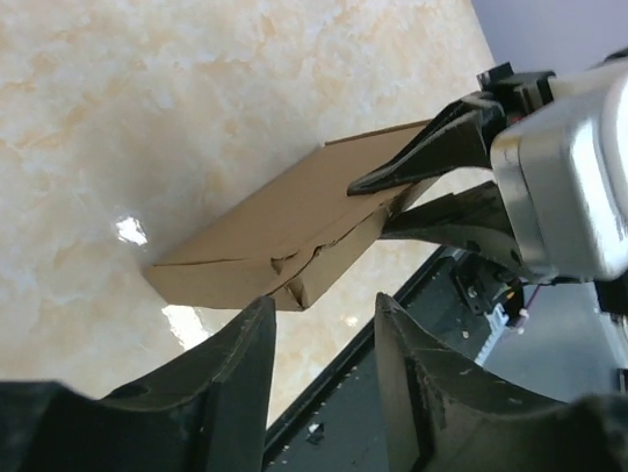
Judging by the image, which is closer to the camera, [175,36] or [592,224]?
[592,224]

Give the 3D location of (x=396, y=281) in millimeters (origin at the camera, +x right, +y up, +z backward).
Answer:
(84, -47, -459)

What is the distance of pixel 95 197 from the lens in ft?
0.934

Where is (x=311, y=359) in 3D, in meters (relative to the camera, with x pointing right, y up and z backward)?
(-0.002, -0.102, -0.372)

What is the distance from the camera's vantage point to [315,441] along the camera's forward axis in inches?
14.06

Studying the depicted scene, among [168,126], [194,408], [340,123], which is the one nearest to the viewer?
[194,408]

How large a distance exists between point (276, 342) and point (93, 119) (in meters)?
0.203

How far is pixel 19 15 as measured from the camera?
0.275 metres

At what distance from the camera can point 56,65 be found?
0.283 metres

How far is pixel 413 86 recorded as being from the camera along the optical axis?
541 mm

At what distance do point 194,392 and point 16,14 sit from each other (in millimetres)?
301

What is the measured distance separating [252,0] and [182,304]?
0.896ft

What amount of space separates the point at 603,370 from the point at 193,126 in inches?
31.35

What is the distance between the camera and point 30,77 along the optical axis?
27.2 centimetres

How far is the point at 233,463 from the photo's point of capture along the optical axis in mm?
82

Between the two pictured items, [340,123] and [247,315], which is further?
[340,123]

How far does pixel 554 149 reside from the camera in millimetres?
105
